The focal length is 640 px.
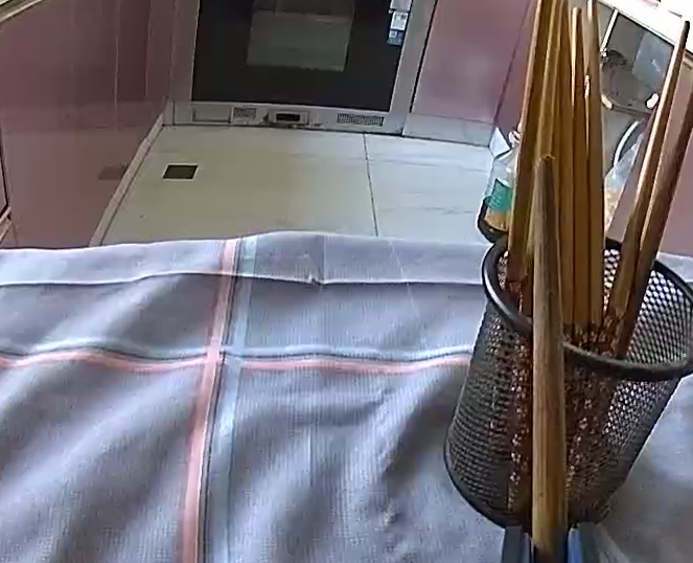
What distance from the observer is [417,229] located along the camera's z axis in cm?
191.2

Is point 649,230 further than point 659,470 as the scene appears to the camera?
No

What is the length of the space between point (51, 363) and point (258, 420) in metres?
0.112

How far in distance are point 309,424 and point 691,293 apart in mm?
173

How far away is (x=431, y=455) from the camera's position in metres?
0.276

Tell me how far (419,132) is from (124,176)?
114.7 cm

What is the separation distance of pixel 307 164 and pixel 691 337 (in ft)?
6.698

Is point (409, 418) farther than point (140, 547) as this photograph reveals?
Yes

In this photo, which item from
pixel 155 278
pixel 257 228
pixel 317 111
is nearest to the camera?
pixel 155 278

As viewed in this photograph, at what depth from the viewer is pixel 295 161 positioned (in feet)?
7.252

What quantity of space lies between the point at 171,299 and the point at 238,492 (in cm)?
12.4

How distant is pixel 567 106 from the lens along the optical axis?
251 millimetres

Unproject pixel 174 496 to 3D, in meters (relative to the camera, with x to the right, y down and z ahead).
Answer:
(-0.074, 0.082, 0.245)

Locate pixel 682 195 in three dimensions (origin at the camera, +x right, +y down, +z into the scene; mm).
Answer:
(659, -192, 1164)

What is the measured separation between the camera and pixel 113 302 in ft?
1.091

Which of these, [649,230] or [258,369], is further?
[258,369]

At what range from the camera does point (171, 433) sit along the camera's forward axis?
0.271 meters

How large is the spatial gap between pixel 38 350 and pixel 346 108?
7.284 feet

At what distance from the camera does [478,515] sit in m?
0.251

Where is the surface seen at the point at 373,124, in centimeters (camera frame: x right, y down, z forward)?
(8.2, -60.4, 244.8)

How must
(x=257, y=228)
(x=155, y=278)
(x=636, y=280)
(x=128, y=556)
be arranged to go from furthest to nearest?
(x=257, y=228) → (x=155, y=278) → (x=636, y=280) → (x=128, y=556)

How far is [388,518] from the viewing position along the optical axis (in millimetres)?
247

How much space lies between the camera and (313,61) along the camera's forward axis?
229.5 cm
